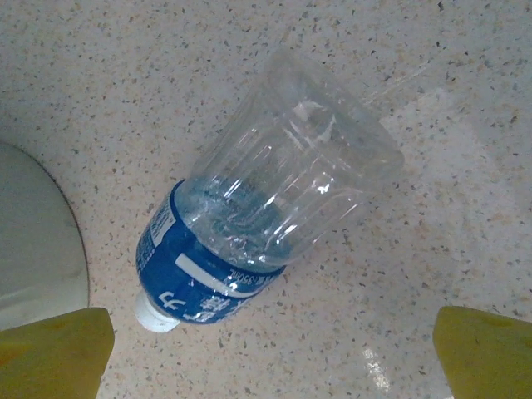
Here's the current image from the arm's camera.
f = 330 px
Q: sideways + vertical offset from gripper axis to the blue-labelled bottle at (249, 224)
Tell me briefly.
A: Just 0.01 metres left and 0.01 metres up.
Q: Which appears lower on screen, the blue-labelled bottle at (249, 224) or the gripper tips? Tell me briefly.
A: In the shot, the gripper tips appear lower than the blue-labelled bottle at (249, 224).
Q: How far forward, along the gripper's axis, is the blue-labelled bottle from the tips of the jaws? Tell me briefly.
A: Approximately 0.04 metres.
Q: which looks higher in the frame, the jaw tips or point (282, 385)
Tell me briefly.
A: The jaw tips are higher in the frame.
